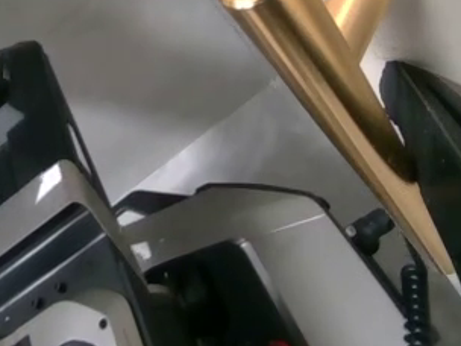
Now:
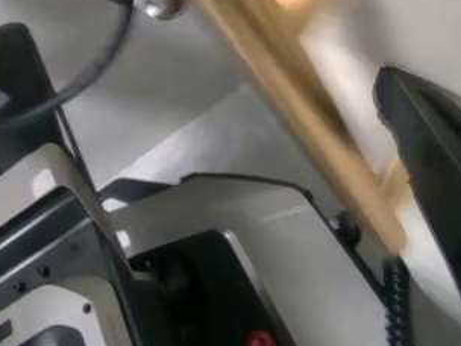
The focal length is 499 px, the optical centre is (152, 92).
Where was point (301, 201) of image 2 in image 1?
[316, 209]
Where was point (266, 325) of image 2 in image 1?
[283, 335]
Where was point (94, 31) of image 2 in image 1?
[113, 40]
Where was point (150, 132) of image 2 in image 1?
[166, 144]
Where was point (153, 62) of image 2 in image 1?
[170, 72]
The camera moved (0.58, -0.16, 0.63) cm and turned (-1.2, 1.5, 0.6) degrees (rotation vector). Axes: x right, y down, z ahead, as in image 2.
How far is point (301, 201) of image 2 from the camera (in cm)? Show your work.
Match in image 1: (316, 209)
Lens distortion: small
Without the rotation = (316, 209) rotated by (1.2, -1.5, -0.6) degrees = (302, 195)
Disparity in y = 195 − 201 = -6 px, too small to triangulate
Depth by eye ≈ 52.6 cm
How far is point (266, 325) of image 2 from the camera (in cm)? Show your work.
Match in image 1: (283, 335)
Lens distortion: small
Without the rotation = (283, 335) rotated by (1.2, -1.5, -0.6) degrees = (270, 319)
Disparity in y = 319 − 325 = -6 px, too small to triangulate
Depth by eye ≈ 49.0 cm
